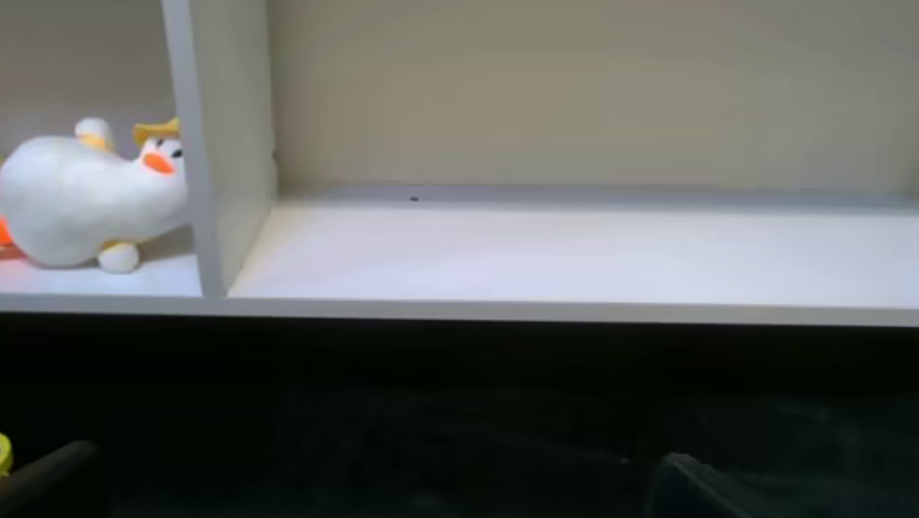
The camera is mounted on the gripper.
- Sliding the camera sideways to centre the white duck plush, which way should it move, right or left?
- left
- After a pan to centre the white duck plush that goes twice as far as needed, on which side of centre does the white duck plush end up, left or right?
- right
